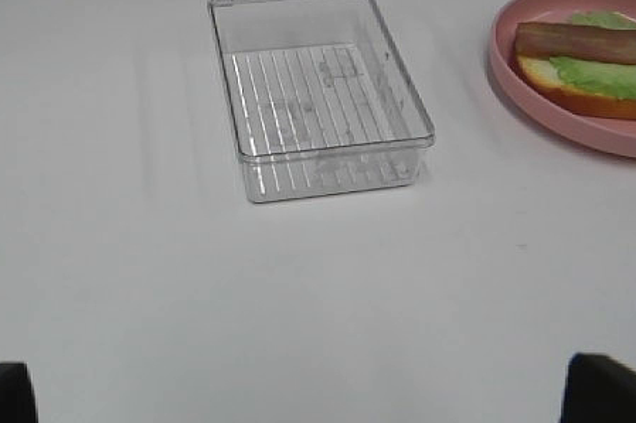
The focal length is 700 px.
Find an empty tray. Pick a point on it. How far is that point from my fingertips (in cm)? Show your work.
Where the fingertips would meet: at (297, 407), depth ≈ 12.1 cm
Empty tray: at (320, 94), depth ≈ 56.5 cm
Ahead = object depth - fingertip depth = 56.5 - 12.1 = 44.4 cm
Right of the fingertips ≈ 1.9 cm
Down from the fingertips ≈ -13.7 cm
Distance = √(ahead² + right² + down²) = √(44.4² + 1.9² + (-13.7)²) = 46.5 cm
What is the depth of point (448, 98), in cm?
56.8
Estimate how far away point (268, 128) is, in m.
0.536
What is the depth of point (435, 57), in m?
0.603
